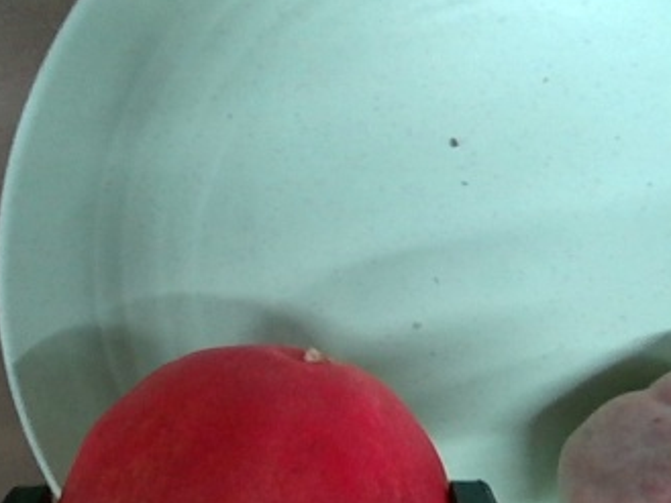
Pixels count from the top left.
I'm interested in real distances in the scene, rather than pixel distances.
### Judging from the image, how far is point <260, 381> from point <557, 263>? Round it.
8 cm.

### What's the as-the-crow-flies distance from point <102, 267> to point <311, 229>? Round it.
5 cm.

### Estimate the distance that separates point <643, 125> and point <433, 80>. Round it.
5 cm.

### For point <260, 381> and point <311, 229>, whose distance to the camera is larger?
Point <311, 229>.

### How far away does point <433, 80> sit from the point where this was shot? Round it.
17 cm.

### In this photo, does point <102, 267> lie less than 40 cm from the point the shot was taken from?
Yes.

